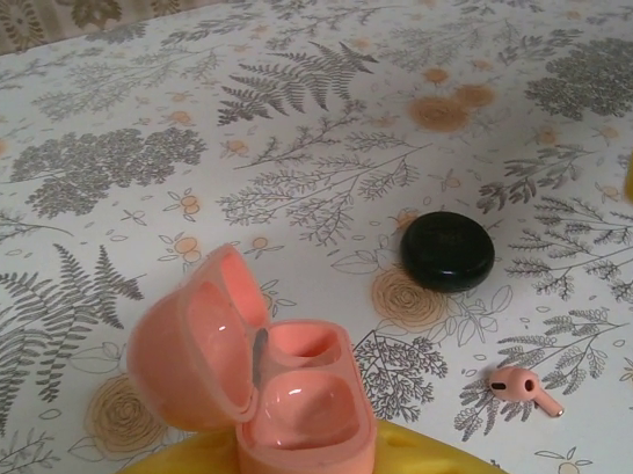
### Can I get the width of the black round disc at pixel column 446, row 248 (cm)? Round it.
5 cm

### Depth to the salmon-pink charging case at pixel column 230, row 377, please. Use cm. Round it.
7 cm

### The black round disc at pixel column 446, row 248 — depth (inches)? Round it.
9 in

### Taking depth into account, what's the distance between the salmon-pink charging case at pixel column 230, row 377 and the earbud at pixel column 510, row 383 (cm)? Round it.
16 cm

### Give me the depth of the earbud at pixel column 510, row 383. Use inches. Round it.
8 in

